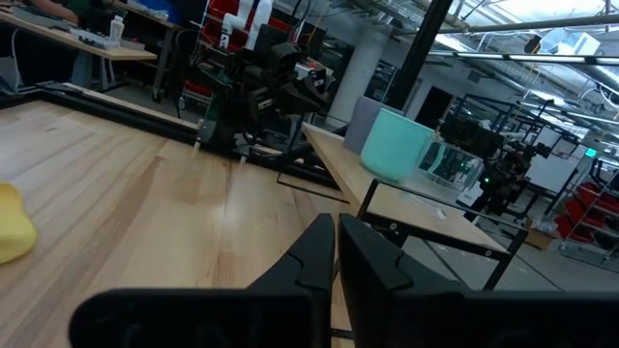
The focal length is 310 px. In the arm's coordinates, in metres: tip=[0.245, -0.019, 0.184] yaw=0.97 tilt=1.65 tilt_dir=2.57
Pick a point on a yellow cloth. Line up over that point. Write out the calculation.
Yellow cloth: pixel (17, 232)
Spot straight below the gripper: below the picture
Error right in the picture ≈ -0.233 m
Error up in the picture ≈ 0.160 m
Picture right, in the arm's axes = (cos(yaw), sin(yaw)) = (cos(0.97), sin(0.97)) = (0.565, 0.825)
Picture up, in the arm's axes = (-sin(yaw), cos(yaw)) = (-0.825, 0.565)
Move = error right × picture right + error up × picture up = -0.233 × (0.565, 0.825) + 0.160 × (-0.825, 0.565) = (-0.264, -0.102) m
Goal = tip + move = (0.245, -0.019) + (-0.264, -0.102) = (-0.019, -0.121) m
Length of the move = √((-0.264)² + (-0.102)²) = 0.283 m
Lined up before moving (within 0.02 m)? 0.283 ≥ 0.02, so no
